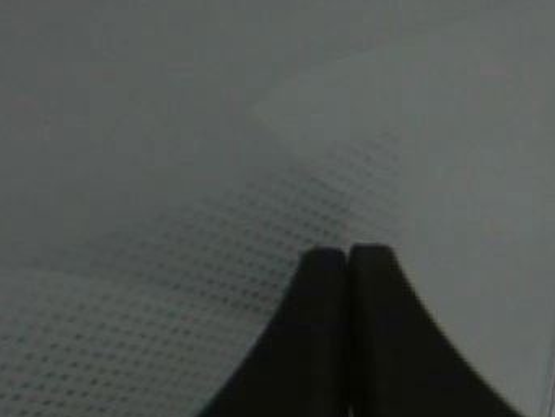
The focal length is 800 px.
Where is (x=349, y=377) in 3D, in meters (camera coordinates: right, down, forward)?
(0.009, 0.021, 0.105)

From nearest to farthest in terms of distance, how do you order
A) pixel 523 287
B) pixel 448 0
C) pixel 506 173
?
pixel 448 0
pixel 506 173
pixel 523 287

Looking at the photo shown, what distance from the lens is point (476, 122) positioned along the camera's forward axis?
0.13m

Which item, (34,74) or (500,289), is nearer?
(34,74)

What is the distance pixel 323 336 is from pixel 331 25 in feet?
0.14

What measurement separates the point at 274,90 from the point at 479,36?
0.04m

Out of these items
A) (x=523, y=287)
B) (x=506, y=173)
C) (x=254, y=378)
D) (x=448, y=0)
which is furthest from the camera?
(x=523, y=287)

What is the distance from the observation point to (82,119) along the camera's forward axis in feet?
0.32

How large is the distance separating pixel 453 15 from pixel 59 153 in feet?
0.20

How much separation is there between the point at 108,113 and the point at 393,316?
42mm

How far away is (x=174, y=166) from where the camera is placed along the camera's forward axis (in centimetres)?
10.7

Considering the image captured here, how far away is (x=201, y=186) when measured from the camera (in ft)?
0.36

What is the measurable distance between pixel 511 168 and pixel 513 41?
0.088 ft

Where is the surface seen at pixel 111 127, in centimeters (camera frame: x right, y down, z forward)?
(-2.0, -1.0, 10.0)

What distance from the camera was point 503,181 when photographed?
0.473ft

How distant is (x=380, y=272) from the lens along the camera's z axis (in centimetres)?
10.8

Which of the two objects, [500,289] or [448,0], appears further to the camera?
[500,289]

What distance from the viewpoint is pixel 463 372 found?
0.09 metres

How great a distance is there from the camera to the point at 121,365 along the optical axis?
12.2cm

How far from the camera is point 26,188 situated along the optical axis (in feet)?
0.33

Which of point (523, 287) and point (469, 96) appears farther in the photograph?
point (523, 287)

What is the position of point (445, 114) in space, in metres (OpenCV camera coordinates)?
(0.027, -0.015, 0.127)
